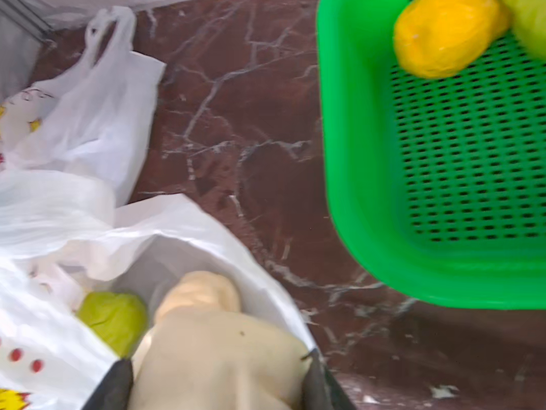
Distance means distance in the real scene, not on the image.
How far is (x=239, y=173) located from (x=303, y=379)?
29.6 cm

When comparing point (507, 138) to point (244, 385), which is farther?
point (507, 138)

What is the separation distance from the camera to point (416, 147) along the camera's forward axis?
1.065ft

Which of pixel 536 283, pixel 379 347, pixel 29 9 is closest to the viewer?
pixel 536 283

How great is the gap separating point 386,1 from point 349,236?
0.21 m

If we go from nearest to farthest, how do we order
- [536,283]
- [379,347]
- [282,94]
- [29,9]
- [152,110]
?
[536,283] < [379,347] < [282,94] < [152,110] < [29,9]

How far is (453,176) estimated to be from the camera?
310 mm

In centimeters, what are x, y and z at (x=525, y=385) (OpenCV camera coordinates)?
(16.3, 11.0, 27.0)

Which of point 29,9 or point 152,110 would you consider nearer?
point 152,110

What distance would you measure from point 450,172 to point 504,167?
0.04 m

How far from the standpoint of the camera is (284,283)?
335 mm

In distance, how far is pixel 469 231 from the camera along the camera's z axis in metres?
0.30

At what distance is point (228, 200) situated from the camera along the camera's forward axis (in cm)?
37.6

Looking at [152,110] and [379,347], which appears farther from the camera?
[152,110]

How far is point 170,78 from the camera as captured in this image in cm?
45.6

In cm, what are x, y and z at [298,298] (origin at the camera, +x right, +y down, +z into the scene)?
(1.9, 7.8, 32.8)

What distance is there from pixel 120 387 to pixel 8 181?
11.2cm

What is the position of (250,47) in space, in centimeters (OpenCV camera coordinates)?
(-3.1, -18.5, 42.2)

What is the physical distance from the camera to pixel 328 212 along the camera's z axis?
0.34 m

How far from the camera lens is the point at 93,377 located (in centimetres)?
20.0

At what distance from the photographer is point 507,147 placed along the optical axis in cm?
30.3

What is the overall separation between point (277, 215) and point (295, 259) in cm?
4.5
